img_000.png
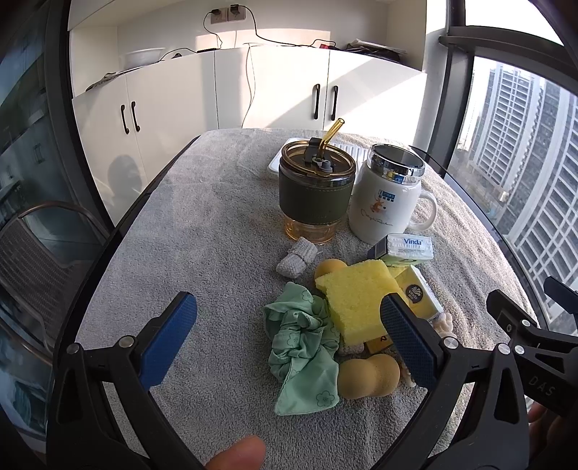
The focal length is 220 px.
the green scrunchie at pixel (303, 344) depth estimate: 0.163 m
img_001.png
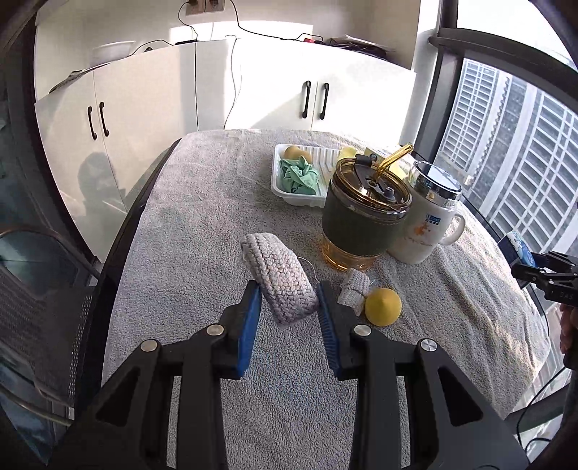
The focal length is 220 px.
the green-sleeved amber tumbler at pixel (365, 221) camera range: 0.193 m
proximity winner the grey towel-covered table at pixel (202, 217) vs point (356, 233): point (356, 233)
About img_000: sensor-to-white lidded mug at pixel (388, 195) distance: 0.240 m
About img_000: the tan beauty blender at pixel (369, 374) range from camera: 0.137 m
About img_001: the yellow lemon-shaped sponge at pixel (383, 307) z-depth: 0.192 m
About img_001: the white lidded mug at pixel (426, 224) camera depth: 0.228 m
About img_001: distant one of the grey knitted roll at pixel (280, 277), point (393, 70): point (393, 70)
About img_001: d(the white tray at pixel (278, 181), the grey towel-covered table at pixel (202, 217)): 0.131 m
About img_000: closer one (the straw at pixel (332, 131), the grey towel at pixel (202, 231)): the straw
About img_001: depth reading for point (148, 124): 0.577 m
